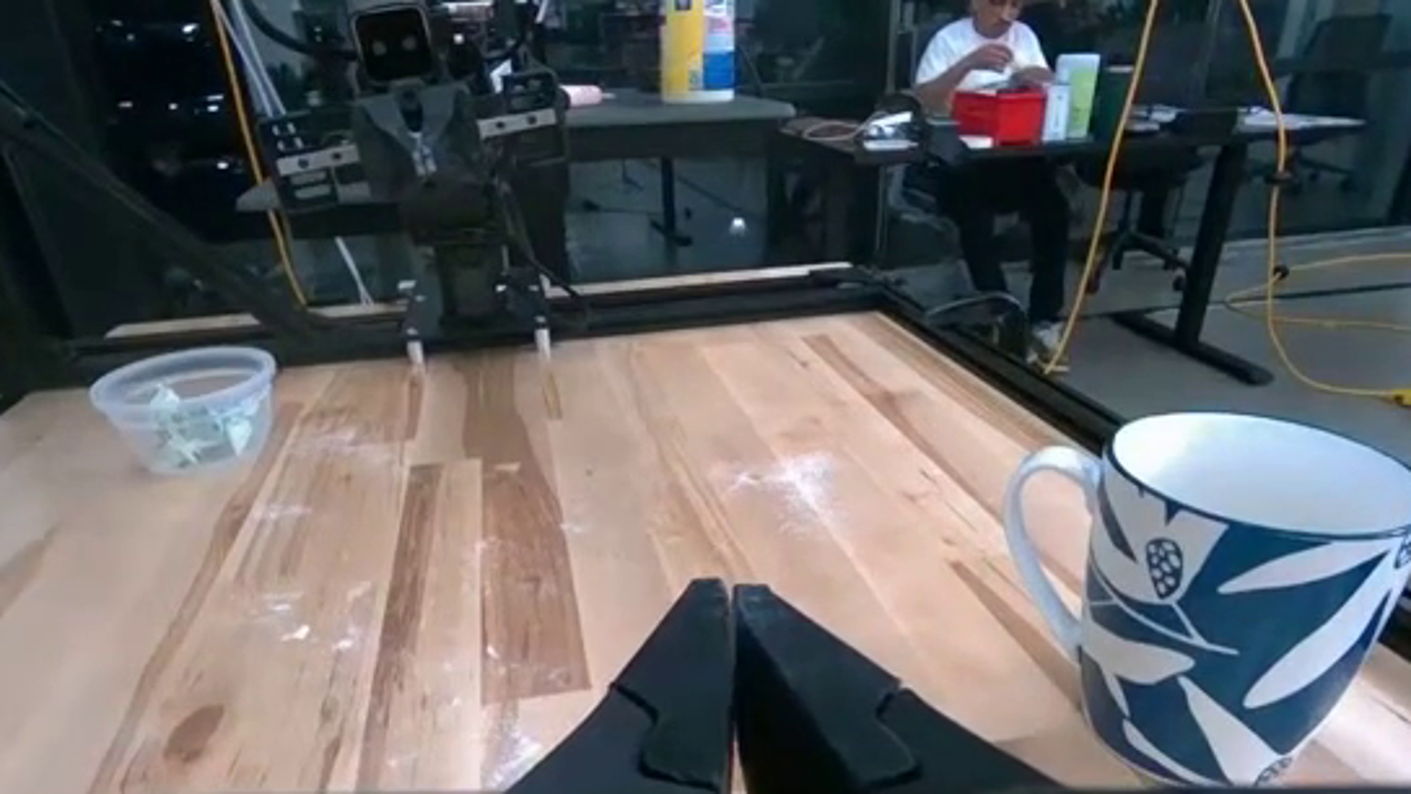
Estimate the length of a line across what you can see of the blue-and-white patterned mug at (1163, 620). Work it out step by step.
Real size ≈ 12.1 cm
Opposite edges: (1104, 741), (1265, 418)
Apparent size = √((1265 − 1104)² + (741 − 418)²) = 361 px
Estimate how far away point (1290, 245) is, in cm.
390.6
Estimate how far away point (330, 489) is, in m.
0.500
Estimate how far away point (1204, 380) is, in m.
2.797
